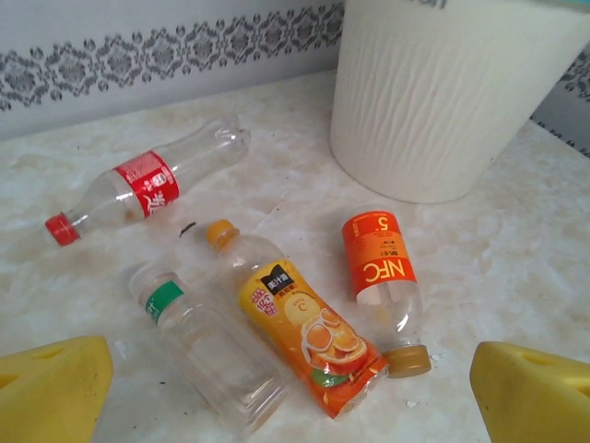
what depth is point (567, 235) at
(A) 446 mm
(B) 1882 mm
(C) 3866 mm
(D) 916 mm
A
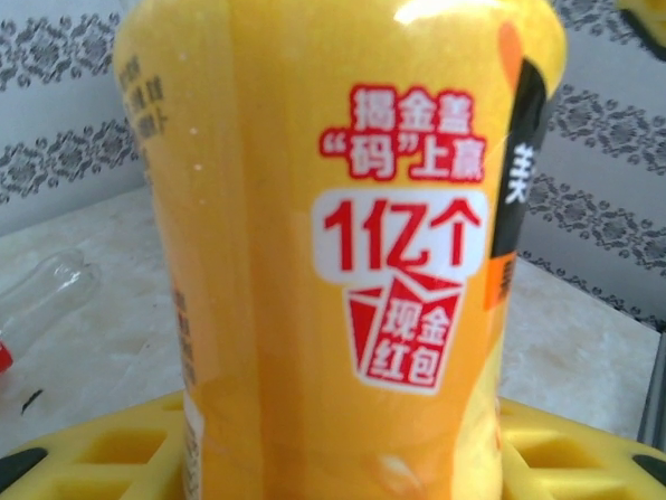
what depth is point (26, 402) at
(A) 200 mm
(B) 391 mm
B
